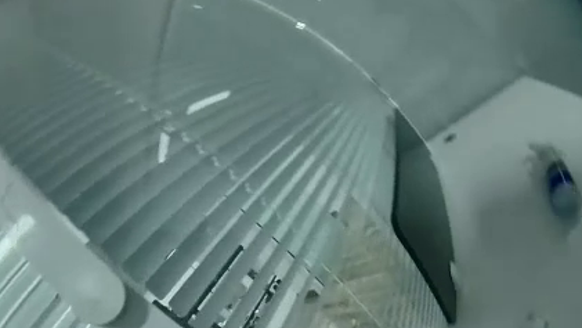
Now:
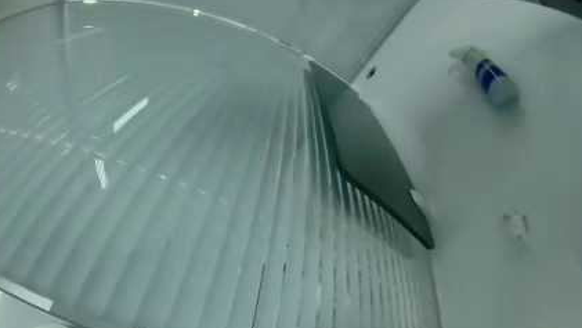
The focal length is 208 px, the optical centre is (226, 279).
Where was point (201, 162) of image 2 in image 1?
[261, 166]
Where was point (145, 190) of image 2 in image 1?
[200, 173]
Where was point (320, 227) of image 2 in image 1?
[353, 267]
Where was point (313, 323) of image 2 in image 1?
out of view
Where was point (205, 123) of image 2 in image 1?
[276, 132]
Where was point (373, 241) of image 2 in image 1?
[399, 299]
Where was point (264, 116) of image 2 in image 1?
[333, 144]
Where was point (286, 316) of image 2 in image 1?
out of view
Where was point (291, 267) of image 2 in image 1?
[312, 295]
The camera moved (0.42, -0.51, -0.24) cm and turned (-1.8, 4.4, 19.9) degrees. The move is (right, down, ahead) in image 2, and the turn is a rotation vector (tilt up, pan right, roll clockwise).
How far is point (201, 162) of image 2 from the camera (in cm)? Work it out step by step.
Same point in image 1: (261, 166)
Lens distortion: too large to triangulate
Depth ≈ 20.4 cm
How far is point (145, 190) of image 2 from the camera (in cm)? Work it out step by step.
Same point in image 1: (200, 173)
Lens distortion: too large to triangulate
Depth ≈ 17.3 cm
